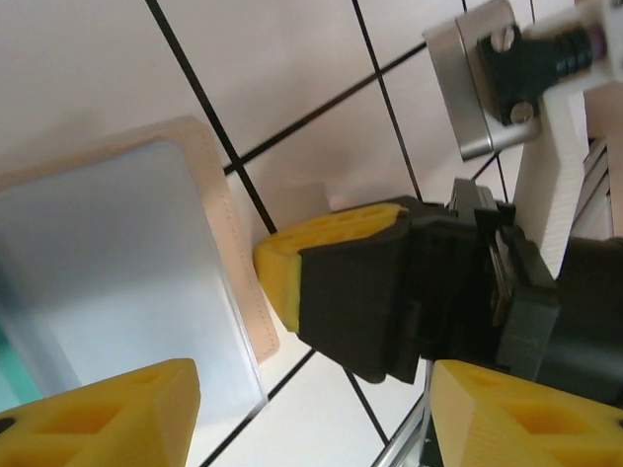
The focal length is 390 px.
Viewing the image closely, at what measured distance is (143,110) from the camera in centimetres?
13.6

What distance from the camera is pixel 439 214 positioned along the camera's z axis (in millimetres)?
134

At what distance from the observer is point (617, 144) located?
447 mm

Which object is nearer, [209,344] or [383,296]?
[383,296]

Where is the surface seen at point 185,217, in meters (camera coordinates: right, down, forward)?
(-0.046, -0.006, 0.143)

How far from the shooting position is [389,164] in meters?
0.222

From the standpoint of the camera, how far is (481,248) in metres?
0.130

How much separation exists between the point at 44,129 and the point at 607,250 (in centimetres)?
18.1

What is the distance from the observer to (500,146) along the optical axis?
10.8 cm

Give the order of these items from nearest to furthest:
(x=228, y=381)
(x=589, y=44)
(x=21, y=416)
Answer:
(x=21, y=416), (x=589, y=44), (x=228, y=381)

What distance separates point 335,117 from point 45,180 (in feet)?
0.414

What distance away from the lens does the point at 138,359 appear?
0.137 metres

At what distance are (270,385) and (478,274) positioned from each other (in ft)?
0.357

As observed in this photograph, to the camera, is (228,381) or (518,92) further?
(228,381)

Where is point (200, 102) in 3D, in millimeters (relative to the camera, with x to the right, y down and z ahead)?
(-42, -50, 149)

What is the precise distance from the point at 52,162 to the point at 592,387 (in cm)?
17.9

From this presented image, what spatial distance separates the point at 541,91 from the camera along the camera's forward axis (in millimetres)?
95

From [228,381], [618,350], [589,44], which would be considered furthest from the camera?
[228,381]

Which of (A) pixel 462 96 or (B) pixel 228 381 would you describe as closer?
(A) pixel 462 96

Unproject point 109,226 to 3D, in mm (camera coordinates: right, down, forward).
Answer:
(-66, -2, 127)

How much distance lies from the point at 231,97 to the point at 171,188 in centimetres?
4.6

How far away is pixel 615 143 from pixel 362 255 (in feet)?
1.557

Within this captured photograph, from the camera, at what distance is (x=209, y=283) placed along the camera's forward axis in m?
0.152
